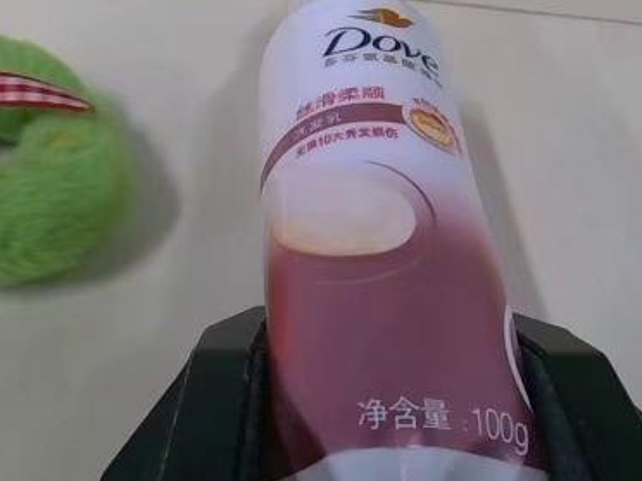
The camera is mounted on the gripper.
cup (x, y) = not in this picture
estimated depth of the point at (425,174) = 0.095 m
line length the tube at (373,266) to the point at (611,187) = 0.088 m
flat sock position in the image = flat sock not visible
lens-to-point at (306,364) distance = 0.074 m
